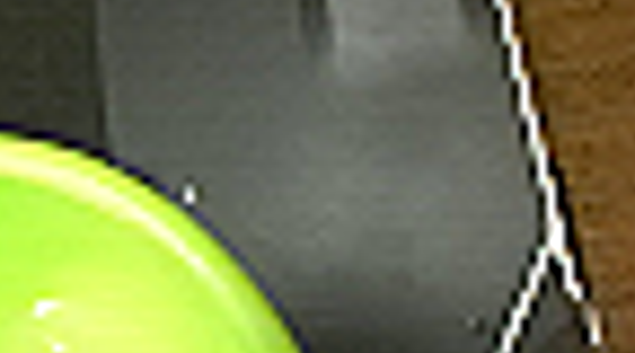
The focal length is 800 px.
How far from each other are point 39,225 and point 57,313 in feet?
0.079

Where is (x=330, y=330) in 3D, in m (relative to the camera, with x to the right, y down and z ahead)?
(0.005, 0.079, 0.420)

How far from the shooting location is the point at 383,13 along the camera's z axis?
1.438 feet

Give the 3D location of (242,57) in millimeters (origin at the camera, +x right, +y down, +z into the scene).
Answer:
(-43, -68, 451)

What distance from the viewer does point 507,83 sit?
0.426 metres

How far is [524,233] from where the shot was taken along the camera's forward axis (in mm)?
411

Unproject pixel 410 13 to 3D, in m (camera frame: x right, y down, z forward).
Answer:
(0.048, -0.087, 0.436)

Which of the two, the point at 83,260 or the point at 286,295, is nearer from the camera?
the point at 83,260

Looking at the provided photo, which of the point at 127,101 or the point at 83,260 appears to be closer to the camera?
the point at 83,260

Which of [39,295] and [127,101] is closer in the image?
[39,295]

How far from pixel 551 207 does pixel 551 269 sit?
0.030 metres

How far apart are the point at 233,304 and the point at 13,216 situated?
4.9cm

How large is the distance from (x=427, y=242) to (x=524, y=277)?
0.047 m

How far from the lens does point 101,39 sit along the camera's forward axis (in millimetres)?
467

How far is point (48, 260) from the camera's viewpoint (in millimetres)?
155

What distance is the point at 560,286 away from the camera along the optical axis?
16.15 inches

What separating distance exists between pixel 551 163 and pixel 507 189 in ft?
0.282

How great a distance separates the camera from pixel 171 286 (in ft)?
0.474

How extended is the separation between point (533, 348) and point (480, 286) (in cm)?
3.8

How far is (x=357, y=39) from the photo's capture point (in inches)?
17.32

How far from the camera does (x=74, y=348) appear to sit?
162 millimetres
